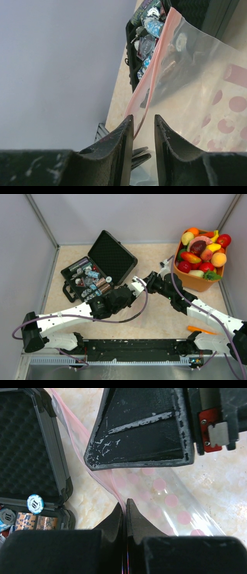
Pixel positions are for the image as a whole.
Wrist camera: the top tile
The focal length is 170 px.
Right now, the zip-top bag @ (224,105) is 222 mm from the gripper tips.
